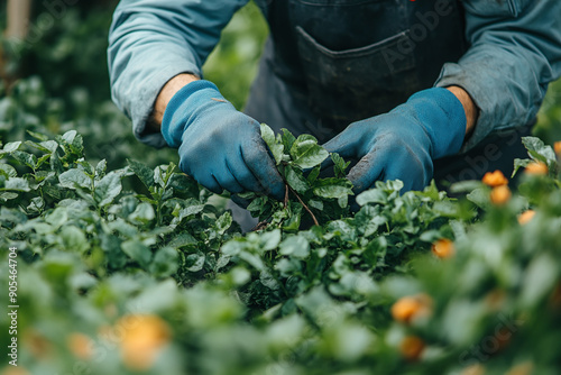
A grasp on the orange flower near column 141, row 339 requires a jaw opening of about 4.4 cm.
A gripper closing on the blue rubber glove near column 403, row 140 needs an opening of about 10.6 cm.
Along the camera's viewing axis, the green leaf near column 273, row 143 is 92.0 cm out.
The blue rubber glove near column 403, row 140 appears at a camera distance of 98.4 cm.
Comparing how far the apron pocket near column 357, row 76 and the orange flower near column 141, row 339 are from the camera, the farther is the apron pocket.
